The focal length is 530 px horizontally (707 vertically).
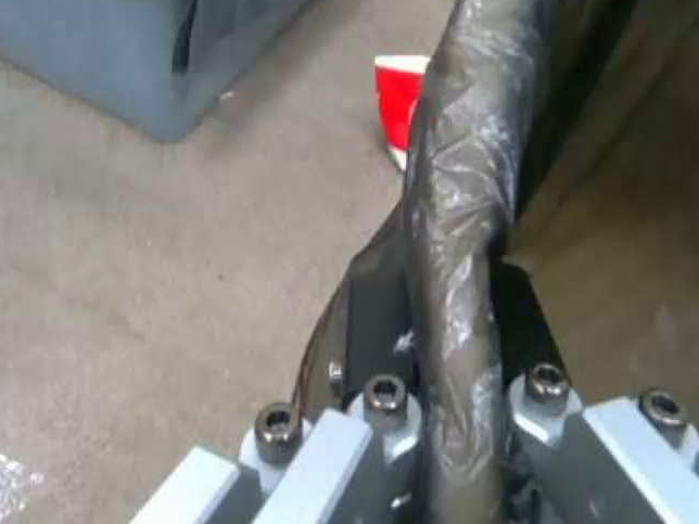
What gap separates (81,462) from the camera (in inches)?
16.03

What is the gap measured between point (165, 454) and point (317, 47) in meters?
0.579

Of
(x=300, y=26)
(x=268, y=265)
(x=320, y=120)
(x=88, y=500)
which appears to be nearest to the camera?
(x=88, y=500)

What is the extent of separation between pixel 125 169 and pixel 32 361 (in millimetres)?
208

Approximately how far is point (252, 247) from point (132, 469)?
0.218 metres

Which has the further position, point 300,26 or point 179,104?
point 300,26

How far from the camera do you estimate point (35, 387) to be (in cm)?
42.9

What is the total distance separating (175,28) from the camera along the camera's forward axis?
0.532 metres

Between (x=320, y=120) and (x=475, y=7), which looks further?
(x=320, y=120)

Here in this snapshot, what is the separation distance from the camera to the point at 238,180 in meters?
0.635

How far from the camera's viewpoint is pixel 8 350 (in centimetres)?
44.0

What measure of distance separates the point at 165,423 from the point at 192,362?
0.052 meters

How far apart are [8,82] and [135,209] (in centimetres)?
21.8

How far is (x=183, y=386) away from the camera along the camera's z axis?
468 millimetres

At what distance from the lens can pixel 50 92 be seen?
2.082 feet

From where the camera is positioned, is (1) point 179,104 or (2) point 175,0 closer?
(2) point 175,0

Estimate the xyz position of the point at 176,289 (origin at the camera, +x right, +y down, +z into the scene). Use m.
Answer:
(-0.169, 0.020, 0.524)

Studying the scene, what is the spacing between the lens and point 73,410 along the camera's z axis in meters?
0.429

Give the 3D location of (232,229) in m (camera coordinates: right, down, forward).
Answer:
(-0.127, -0.026, 0.588)

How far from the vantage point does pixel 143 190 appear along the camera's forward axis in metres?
0.585

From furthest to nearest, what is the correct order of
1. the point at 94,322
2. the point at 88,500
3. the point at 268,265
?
the point at 268,265, the point at 94,322, the point at 88,500

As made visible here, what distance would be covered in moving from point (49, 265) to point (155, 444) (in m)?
0.175

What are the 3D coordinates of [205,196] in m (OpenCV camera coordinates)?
(-0.162, -0.055, 0.605)
